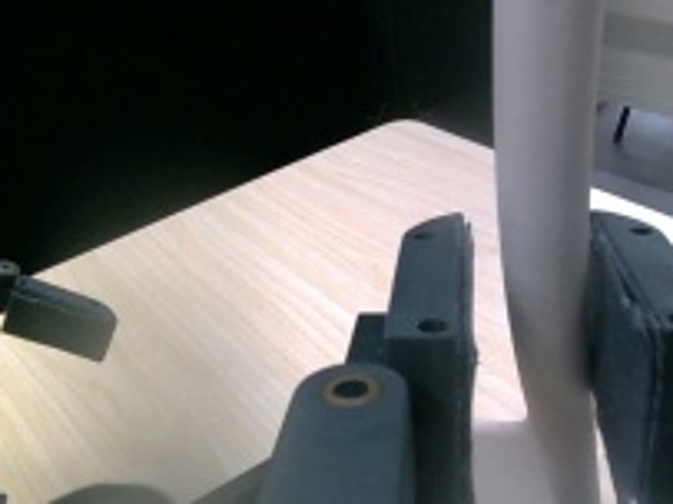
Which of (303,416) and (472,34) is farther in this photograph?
(472,34)

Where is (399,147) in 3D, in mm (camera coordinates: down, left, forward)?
(-94, -57, 643)

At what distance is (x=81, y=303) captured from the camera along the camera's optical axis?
0.977ft

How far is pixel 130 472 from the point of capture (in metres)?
0.378

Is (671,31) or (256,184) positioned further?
(671,31)

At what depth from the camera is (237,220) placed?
0.579 metres

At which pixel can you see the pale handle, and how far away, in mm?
(542,167), 79 mm

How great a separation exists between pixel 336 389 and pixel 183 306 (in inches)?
16.99

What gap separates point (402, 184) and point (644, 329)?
0.517 m

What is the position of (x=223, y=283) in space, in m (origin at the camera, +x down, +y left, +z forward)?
(0.021, 0.073, 0.508)

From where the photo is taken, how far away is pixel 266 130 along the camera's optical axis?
1.188 m

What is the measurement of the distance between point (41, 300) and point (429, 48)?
112.1 cm

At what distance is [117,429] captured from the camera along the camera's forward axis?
40.8 cm

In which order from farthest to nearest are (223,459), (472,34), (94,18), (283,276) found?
(472,34), (94,18), (283,276), (223,459)

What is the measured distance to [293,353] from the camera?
432 mm

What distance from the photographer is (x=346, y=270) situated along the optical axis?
49.5 centimetres

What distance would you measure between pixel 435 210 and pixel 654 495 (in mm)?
473

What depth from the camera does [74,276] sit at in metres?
0.548
